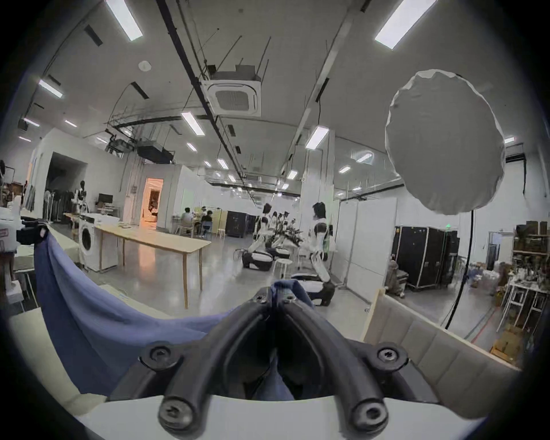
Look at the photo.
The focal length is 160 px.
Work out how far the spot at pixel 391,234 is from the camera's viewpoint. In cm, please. 200.3 centimetres, roughly.
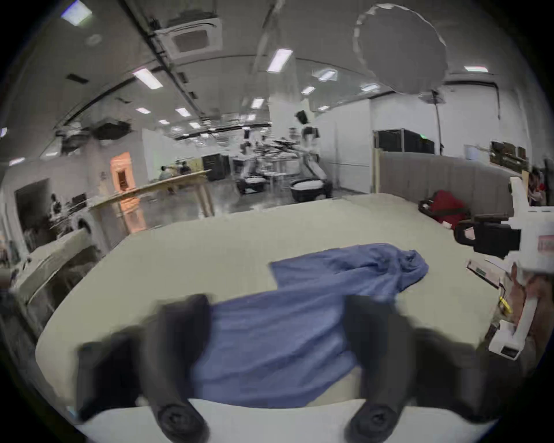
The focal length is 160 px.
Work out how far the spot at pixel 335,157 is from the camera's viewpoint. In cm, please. 327.1 centimetres, roughly.
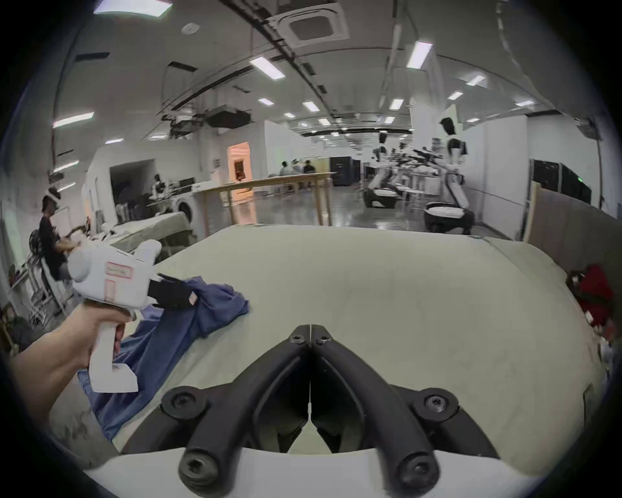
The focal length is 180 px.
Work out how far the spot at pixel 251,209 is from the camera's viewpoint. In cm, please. 480.1 centimetres, roughly.
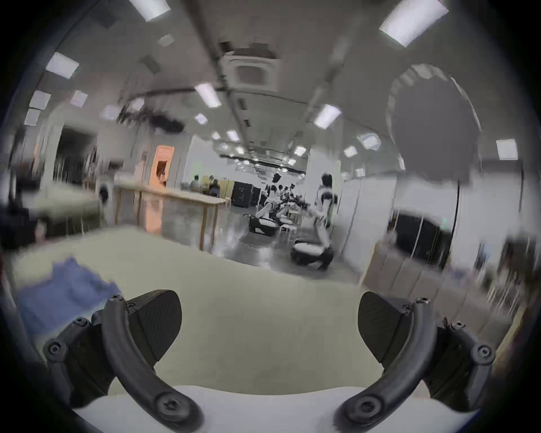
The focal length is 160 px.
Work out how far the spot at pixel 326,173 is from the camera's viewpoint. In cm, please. 250.4 centimetres, roughly.
